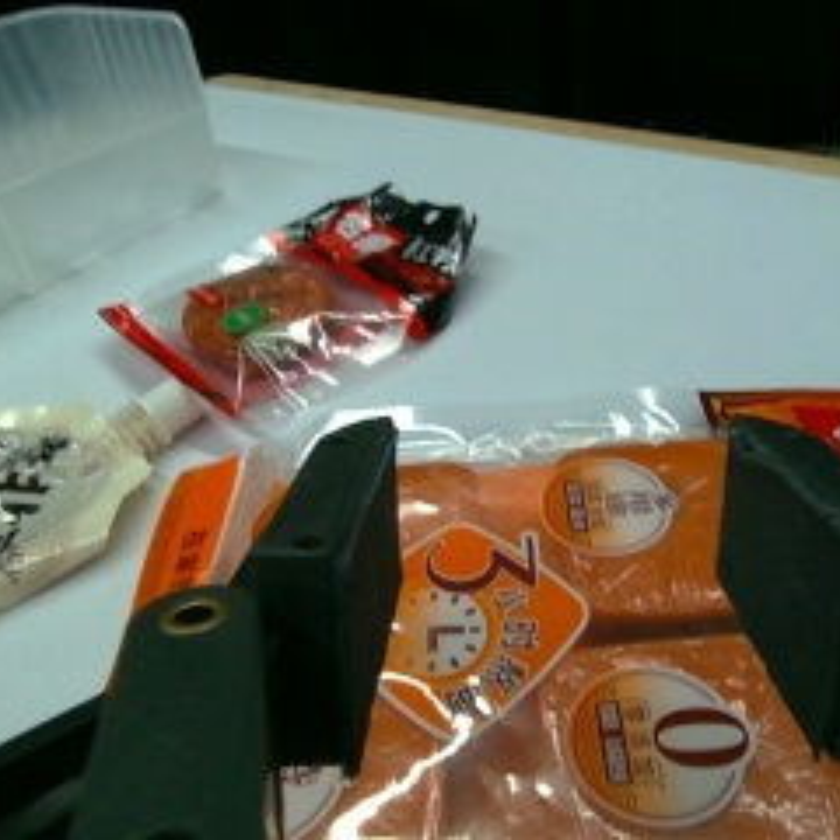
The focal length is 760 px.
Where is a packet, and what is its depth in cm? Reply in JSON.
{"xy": [334, 288], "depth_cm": 31.4}
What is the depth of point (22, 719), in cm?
19.3
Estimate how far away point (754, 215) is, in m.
0.375
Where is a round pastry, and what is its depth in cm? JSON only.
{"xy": [267, 295], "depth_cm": 30.8}
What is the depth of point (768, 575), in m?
0.087
